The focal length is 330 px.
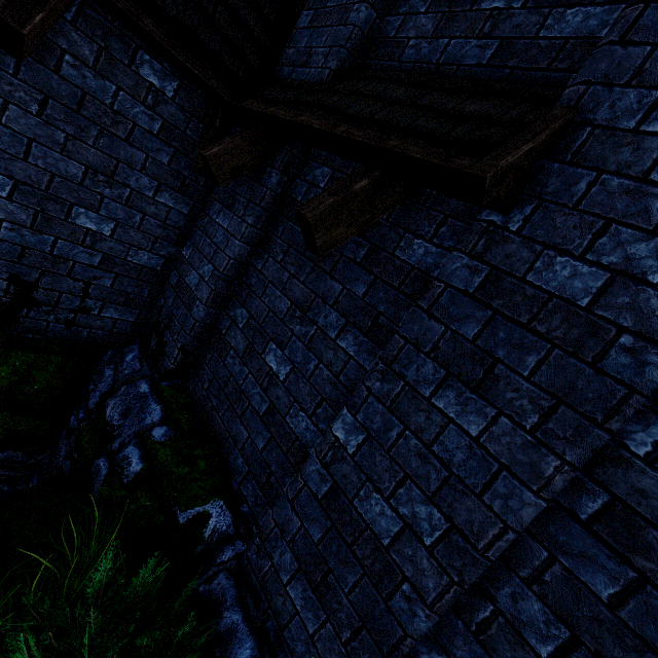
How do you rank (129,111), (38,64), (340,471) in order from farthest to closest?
(129,111), (38,64), (340,471)

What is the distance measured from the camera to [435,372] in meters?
1.73

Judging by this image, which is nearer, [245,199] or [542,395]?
[542,395]

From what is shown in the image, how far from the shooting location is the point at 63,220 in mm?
3152

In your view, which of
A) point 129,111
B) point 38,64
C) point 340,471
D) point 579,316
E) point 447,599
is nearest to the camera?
point 579,316

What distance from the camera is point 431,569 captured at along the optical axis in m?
1.56

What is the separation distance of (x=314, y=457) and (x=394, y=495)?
1.90 ft

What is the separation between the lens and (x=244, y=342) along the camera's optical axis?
310cm

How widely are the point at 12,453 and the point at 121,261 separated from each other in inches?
92.4

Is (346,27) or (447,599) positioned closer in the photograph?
(447,599)

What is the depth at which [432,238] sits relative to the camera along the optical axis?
2127mm

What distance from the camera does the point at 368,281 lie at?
2.37 metres

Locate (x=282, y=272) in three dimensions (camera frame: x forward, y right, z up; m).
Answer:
(2.96, -0.42, 0.50)

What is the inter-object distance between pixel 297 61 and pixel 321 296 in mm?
2340

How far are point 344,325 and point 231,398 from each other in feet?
4.51

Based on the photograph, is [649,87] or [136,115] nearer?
[649,87]

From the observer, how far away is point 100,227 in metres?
3.36

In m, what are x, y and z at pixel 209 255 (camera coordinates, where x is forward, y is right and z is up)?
(3.40, -1.24, 0.76)

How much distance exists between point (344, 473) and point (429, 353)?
0.86m

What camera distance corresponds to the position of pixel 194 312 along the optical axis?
336 cm

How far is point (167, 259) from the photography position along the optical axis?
3.93m

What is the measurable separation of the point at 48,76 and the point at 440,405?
3.80 meters

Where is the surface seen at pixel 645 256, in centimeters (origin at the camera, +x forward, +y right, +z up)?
(131, 126, 29)
